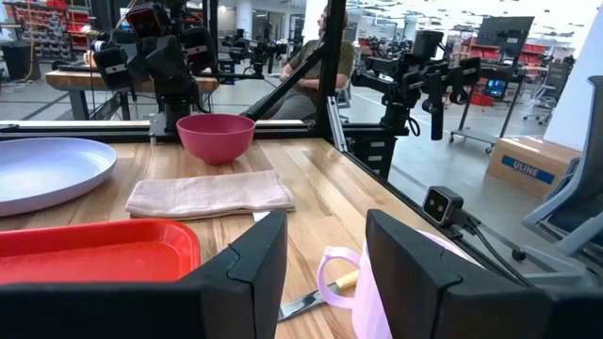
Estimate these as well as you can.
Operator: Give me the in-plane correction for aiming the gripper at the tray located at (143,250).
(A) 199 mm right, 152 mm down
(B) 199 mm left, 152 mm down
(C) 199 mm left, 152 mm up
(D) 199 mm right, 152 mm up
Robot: B
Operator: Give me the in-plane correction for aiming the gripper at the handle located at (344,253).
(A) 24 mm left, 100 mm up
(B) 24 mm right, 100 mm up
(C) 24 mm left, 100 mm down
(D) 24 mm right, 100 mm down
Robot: D
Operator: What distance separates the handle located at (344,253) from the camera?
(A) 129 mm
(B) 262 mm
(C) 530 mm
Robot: B
